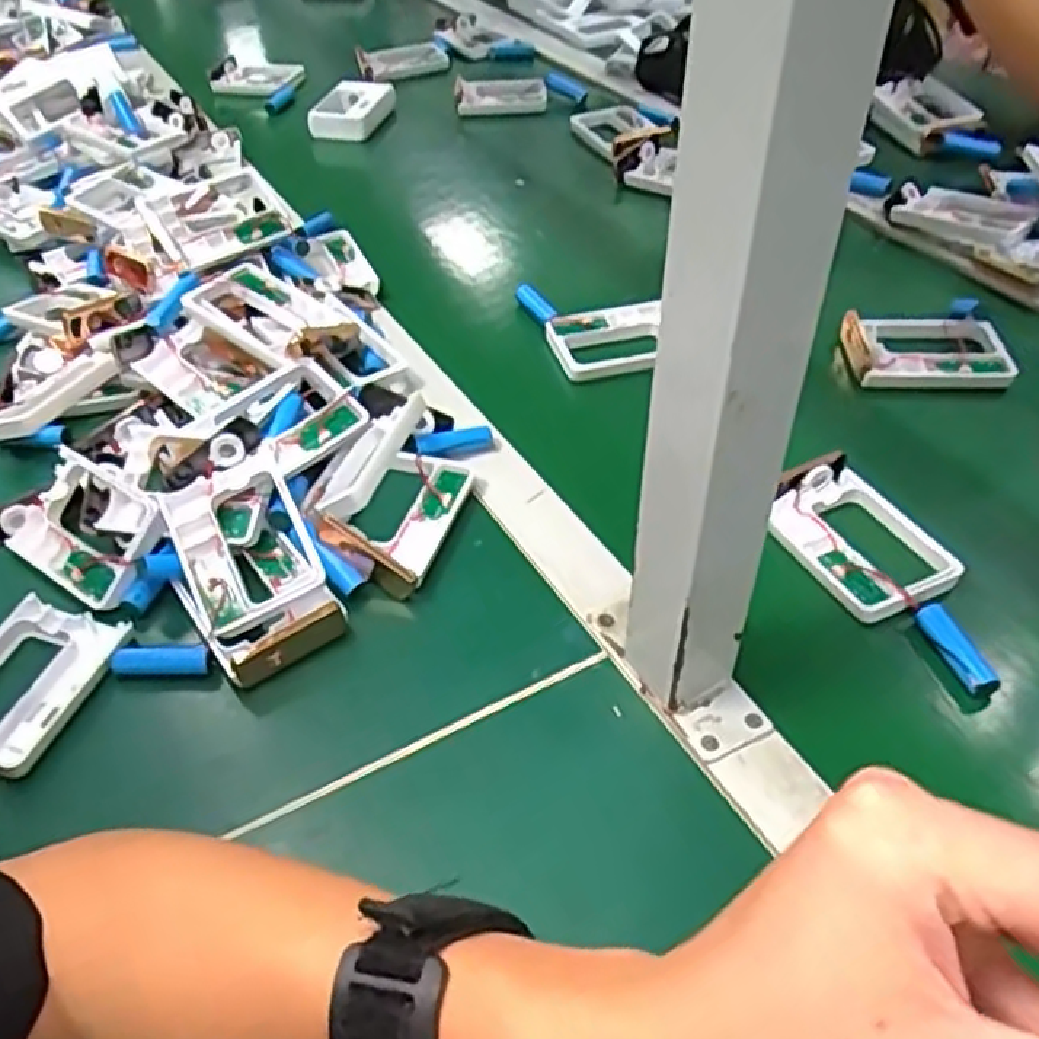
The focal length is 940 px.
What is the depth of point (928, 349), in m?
0.623
